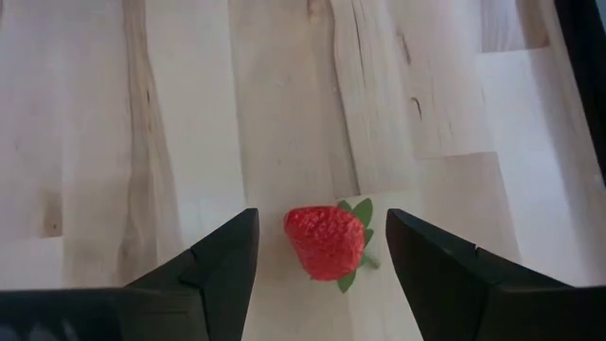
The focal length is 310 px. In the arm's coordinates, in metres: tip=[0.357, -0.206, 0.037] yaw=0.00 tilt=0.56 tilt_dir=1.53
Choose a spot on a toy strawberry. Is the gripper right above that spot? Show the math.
Toy strawberry: at (326, 242)
Where the gripper would land: (326, 223)
Offset right in the image ≈ 0.000 m
Offset up in the image ≈ -0.007 m
Image right, in the arm's axes = (cos(yaw), sin(yaw)) = (cos(0.00), sin(0.00)) = (1.000, 0.000)
Image up, in the arm's axes = (-sin(yaw), cos(yaw)) = (0.000, 1.000)
Move = offset right × image right + offset up × image up = 0.000 × (1.000, 0.000) + (-0.007) × (0.000, 1.000) = (0.000, -0.007) m
New position = tip + move = (0.357, -0.206) + (0.000, -0.007) = (0.357, -0.213) m
Length of the move = √(0.000² + (-0.007)²) = 0.007 m
Lined up (within 0.02 m)? 0.007 < 0.02, so yes
